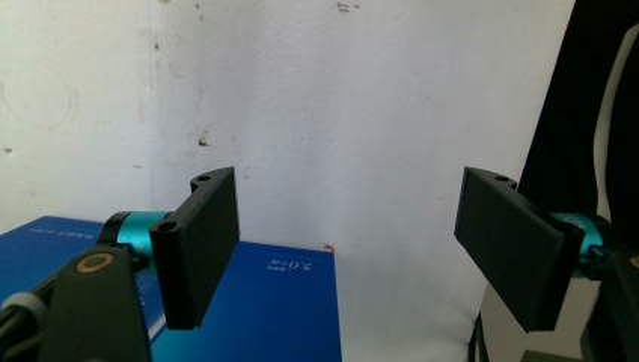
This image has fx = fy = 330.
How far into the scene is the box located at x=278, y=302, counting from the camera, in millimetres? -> The camera sees the box located at x=278, y=302 at a depth of 208 millimetres.
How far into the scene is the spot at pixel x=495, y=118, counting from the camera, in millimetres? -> The camera sees the spot at pixel x=495, y=118 at a depth of 254 millimetres.
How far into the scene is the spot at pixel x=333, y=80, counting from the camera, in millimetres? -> The camera sees the spot at pixel x=333, y=80 at a depth of 245 millimetres.
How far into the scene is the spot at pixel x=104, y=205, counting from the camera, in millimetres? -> The camera sees the spot at pixel x=104, y=205 at a depth of 269 millimetres.
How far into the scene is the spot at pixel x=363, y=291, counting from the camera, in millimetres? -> The camera sees the spot at pixel x=363, y=291 at a depth of 295 millimetres.
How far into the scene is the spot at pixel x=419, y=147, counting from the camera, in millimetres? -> The camera sees the spot at pixel x=419, y=147 at a depth of 259 millimetres.
